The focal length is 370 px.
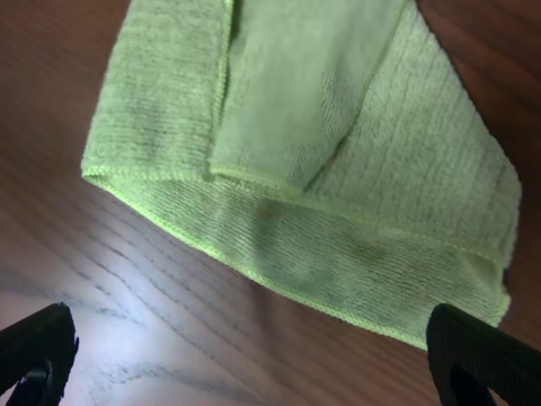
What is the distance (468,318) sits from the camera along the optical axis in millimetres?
89

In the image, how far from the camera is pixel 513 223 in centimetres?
14.2

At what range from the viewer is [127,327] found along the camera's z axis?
0.629 ft

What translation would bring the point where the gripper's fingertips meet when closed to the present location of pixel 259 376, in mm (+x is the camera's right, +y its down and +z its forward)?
(1, 55, 93)

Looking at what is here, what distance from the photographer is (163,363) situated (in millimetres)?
190

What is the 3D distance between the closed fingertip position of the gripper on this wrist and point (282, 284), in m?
0.084

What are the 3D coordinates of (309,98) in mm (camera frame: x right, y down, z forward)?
(16, -44, 155)

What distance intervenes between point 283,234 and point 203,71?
0.297ft

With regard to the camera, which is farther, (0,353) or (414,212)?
(414,212)

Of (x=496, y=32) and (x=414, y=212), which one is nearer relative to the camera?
(x=414, y=212)

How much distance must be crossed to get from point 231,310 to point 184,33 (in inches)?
5.62

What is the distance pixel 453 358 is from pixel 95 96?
0.201 m

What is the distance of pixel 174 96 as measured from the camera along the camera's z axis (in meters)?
0.183

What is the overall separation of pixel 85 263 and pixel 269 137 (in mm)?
124

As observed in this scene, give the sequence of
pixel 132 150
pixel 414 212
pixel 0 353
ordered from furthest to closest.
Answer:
pixel 132 150
pixel 414 212
pixel 0 353

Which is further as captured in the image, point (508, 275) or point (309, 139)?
point (508, 275)

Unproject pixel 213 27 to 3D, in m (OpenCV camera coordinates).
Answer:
(-0.028, -0.087, 0.179)

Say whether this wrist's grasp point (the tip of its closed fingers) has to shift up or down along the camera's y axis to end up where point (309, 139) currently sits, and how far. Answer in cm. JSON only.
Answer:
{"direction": "up", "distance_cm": 6.2}

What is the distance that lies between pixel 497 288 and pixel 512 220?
47 mm

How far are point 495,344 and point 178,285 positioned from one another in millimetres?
149

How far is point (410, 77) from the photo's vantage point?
0.562ft

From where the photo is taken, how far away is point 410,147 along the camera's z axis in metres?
0.163

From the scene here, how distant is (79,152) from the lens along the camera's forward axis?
0.196m

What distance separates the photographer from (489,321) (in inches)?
7.03

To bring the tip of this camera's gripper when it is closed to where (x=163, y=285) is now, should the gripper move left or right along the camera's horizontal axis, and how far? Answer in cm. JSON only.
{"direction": "left", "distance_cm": 5.0}

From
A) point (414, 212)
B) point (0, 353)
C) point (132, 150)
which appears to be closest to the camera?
point (0, 353)

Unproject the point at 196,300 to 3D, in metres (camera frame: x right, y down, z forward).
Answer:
(-0.039, 0.051, 0.191)
